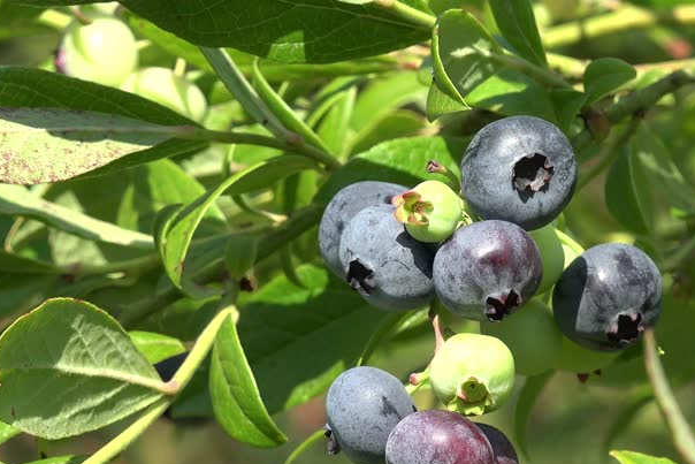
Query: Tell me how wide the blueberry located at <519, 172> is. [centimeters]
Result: 1.3 cm
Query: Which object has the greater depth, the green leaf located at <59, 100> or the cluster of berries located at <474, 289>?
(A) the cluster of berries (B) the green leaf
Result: (B) the green leaf
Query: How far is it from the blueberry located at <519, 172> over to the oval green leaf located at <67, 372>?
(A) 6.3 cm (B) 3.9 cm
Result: (A) 6.3 cm
